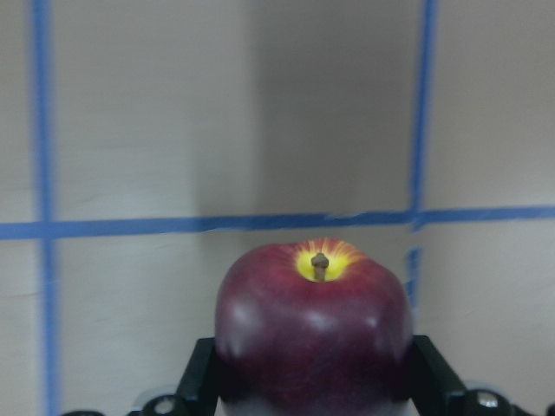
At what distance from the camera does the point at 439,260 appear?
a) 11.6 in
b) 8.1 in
a) 11.6 in
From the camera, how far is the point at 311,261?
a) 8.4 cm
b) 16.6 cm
b) 16.6 cm
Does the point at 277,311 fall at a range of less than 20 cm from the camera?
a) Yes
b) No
a) Yes
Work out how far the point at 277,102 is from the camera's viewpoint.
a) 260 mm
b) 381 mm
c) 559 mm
a) 260 mm
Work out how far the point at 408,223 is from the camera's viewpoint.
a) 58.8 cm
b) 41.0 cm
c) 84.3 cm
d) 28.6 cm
d) 28.6 cm
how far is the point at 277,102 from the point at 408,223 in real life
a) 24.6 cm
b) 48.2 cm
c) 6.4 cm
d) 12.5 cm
d) 12.5 cm
